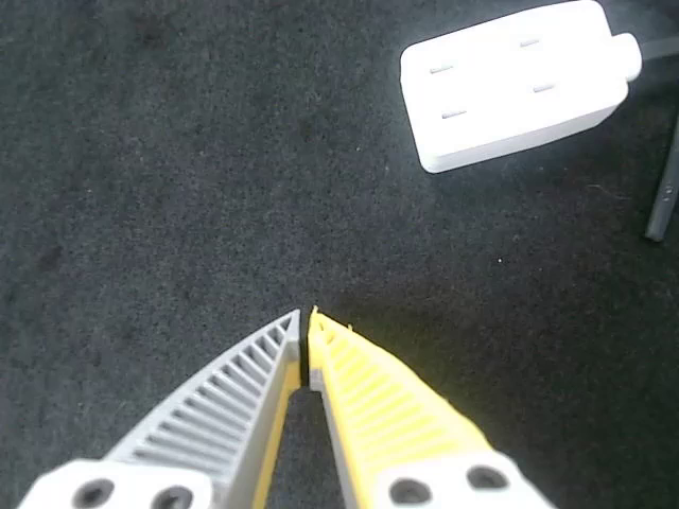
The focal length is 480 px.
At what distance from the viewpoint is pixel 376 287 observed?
0.14m

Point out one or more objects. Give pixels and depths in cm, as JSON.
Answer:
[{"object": "two-slot block", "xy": [518, 83], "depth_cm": 11.6}]

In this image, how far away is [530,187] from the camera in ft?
0.44

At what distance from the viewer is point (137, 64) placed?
146mm

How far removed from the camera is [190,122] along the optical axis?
0.14 m

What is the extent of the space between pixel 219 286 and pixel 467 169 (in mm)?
78

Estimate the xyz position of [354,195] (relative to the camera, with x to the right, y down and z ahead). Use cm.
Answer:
(0.7, -1.5, 13.7)

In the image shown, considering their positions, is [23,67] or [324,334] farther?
[23,67]

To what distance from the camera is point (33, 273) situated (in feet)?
0.47

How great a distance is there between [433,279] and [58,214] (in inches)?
4.38

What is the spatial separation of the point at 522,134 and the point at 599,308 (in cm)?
5.2

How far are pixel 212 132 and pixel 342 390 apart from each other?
8.6 centimetres

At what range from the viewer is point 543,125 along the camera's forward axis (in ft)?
0.38

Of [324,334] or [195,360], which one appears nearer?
[324,334]

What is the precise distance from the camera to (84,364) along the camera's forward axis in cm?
14.0

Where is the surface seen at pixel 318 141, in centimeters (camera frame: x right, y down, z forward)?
(-0.3, -3.1, 13.9)

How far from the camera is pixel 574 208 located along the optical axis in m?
0.13
